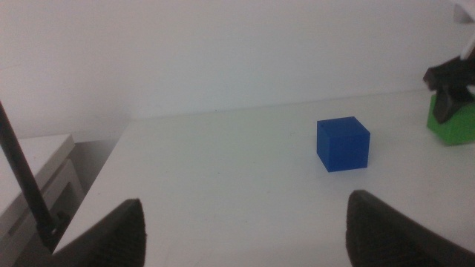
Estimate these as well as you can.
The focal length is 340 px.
The hand-frame displacement from the fingertips to the thin dark rod is 26.1 centimetres to the left, 19.6 centimetres down and 27.4 centimetres forward.
The gap from the gripper tips to the blue cube at (342,133) is around 32.9 centimetres.
The green cube at (456,130) is positioned to the gripper's right.
The along-axis distance from the fingertips to the green cube at (456,130) works out to 30.9 centimetres.
